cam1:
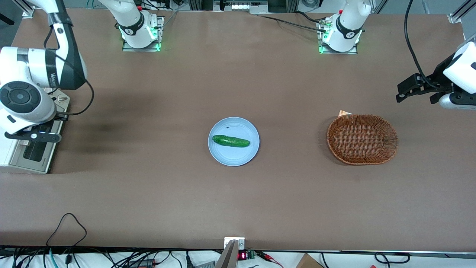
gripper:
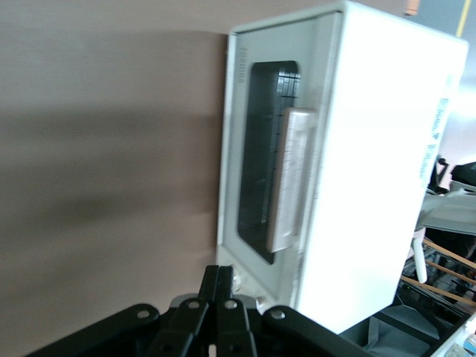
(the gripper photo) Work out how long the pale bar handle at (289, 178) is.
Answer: about 0.132 m
